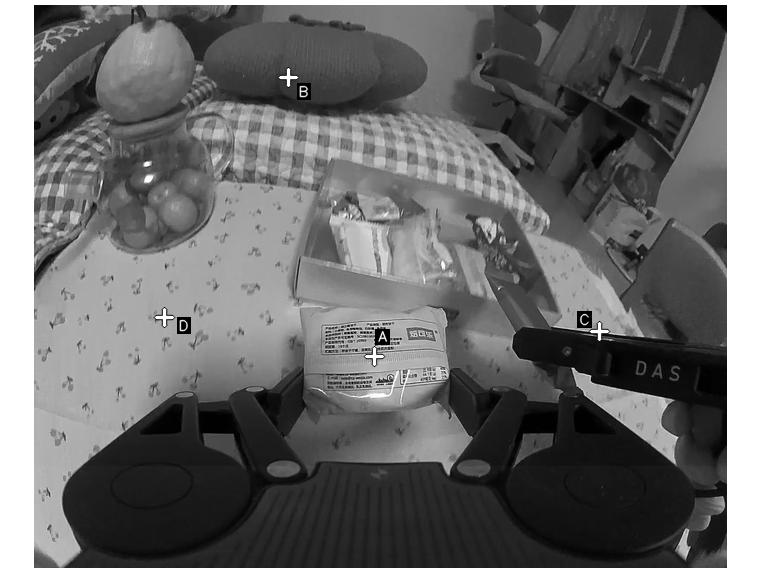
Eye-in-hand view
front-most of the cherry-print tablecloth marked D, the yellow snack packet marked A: yellow snack packet
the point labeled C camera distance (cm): 36.3
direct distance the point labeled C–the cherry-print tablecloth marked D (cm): 49.7
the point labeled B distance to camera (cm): 32.2
